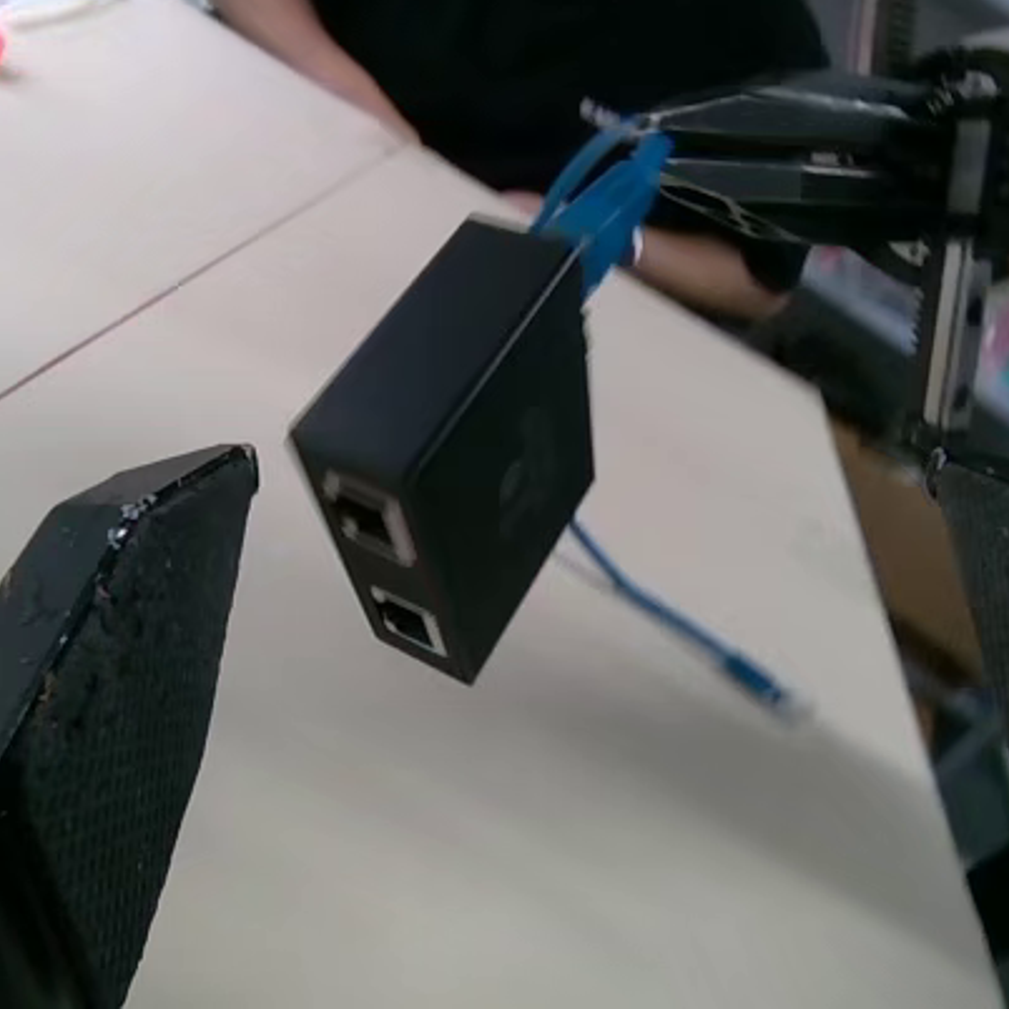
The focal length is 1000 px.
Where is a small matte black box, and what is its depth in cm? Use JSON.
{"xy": [445, 445], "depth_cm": 11.5}
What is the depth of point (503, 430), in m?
0.126
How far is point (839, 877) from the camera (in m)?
0.312
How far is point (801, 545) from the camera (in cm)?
49.8
